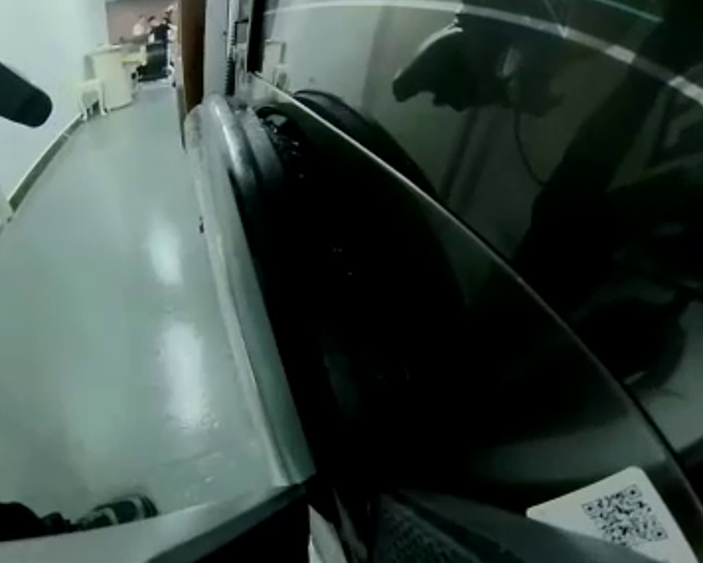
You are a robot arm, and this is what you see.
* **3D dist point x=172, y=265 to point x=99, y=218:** 63cm
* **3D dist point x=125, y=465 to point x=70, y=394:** 31cm
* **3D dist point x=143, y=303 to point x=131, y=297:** 6cm
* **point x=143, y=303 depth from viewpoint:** 88cm
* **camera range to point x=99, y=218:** 120cm
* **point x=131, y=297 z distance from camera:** 89cm
